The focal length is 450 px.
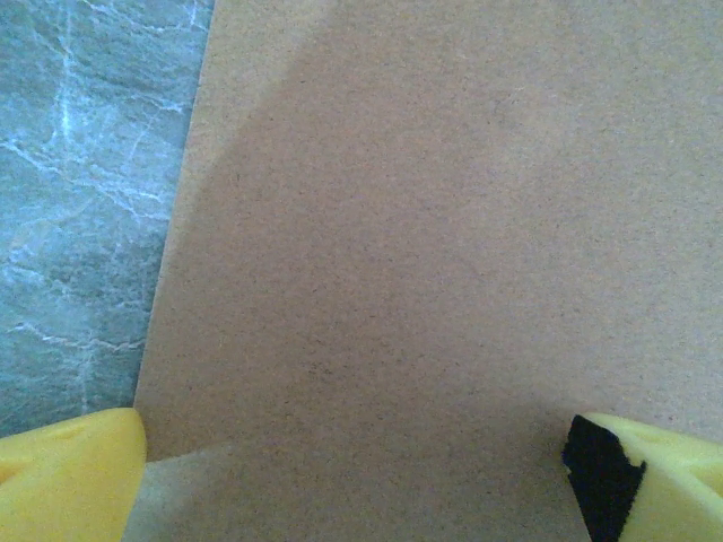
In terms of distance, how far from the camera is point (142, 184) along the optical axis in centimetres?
9.6

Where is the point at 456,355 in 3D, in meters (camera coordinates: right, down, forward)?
(0.024, 0.020, 0.105)

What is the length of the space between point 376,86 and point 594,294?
72mm

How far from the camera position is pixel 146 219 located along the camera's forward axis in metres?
0.10

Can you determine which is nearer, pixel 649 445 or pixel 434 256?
pixel 649 445

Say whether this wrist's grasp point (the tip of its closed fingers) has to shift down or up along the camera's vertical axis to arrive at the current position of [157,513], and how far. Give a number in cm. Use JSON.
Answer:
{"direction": "down", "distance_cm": 1.7}

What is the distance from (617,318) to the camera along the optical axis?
4.20 inches

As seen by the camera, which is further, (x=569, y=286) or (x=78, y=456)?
(x=569, y=286)

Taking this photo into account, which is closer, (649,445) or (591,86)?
(649,445)

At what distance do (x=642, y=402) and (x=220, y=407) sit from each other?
100 mm

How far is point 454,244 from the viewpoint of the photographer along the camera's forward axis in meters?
0.10

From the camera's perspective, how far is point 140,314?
0.10 meters

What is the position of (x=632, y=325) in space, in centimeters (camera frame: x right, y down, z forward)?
(6.7, 1.3, 10.7)

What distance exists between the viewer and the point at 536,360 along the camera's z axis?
105 millimetres

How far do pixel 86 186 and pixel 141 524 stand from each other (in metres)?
0.07

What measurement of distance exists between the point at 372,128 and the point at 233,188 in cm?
3.5

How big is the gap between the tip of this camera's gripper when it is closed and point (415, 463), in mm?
20

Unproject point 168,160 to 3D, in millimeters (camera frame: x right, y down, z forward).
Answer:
(-42, -25, 98)

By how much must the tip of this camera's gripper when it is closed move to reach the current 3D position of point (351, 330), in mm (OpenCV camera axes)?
(-2, -21, 9)

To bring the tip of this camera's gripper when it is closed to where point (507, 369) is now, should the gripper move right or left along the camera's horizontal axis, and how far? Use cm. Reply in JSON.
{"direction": "right", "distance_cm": 3.5}

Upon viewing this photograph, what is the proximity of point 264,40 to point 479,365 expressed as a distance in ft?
0.30

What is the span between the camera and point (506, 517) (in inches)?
4.28

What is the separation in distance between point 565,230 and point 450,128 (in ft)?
0.12

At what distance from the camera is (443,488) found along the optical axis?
10.6cm

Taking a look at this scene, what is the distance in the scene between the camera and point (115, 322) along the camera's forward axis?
9.4 centimetres
